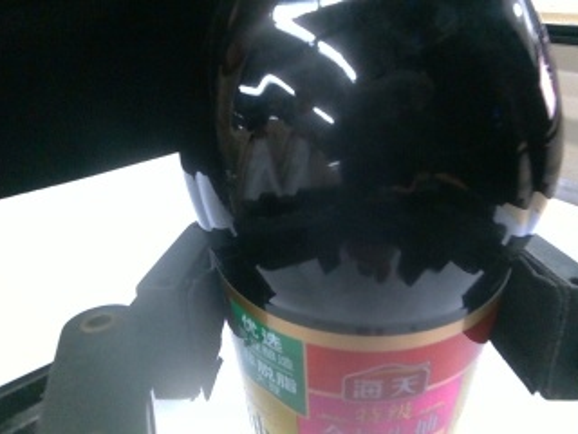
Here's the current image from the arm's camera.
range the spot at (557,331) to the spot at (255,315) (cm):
5.4
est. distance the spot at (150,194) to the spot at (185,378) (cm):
34.3
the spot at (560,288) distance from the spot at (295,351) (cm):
4.8
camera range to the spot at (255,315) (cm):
6.3
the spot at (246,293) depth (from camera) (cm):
6.3
